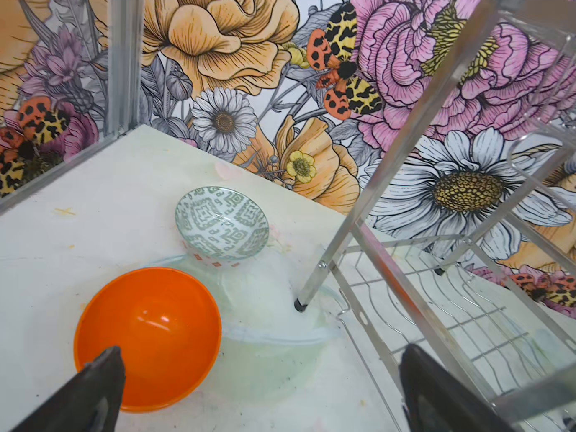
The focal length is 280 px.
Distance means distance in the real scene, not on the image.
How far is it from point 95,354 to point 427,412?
0.769ft

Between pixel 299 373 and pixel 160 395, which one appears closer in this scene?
pixel 160 395

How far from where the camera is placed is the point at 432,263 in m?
0.559

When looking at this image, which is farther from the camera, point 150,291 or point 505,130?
point 505,130

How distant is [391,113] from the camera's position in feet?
1.545

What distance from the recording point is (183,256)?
0.353m

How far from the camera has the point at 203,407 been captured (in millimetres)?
256

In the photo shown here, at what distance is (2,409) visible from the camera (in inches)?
7.87

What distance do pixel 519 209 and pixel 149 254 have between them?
603 millimetres

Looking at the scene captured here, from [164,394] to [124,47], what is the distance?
1.619 ft

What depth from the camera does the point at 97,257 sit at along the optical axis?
12.09 inches

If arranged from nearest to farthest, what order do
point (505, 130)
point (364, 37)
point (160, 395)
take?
point (160, 395), point (364, 37), point (505, 130)

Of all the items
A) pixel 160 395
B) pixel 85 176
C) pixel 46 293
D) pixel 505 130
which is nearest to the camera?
pixel 160 395

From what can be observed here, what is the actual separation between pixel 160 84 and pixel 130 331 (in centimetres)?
42.6

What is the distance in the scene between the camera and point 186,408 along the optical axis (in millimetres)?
251

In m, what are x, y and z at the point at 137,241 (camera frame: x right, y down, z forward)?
(-0.191, 0.029, 0.341)

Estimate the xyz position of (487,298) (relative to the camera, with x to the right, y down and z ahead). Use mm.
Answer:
(354, 137, 548)

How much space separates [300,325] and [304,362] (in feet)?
0.133

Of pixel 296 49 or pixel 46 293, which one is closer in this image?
pixel 46 293

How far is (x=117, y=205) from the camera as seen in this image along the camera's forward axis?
0.366 m

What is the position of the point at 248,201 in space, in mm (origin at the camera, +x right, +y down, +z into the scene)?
(-58, -20, 391)

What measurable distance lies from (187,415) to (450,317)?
0.410 meters

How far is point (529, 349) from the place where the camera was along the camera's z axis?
1.616ft
